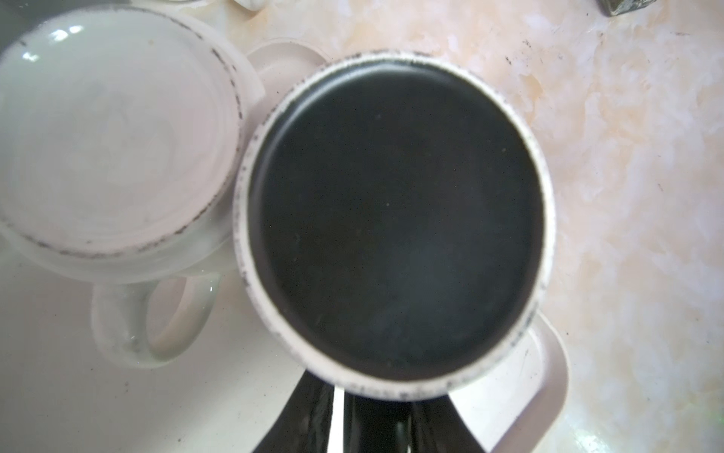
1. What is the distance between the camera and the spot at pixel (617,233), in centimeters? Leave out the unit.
18.0
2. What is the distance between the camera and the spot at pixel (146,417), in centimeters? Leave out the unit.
13.2
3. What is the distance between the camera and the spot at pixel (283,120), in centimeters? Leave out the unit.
6.2
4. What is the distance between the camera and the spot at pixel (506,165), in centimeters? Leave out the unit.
6.5
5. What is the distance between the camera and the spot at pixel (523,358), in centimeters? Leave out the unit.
15.8
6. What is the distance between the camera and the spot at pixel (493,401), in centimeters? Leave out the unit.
15.2
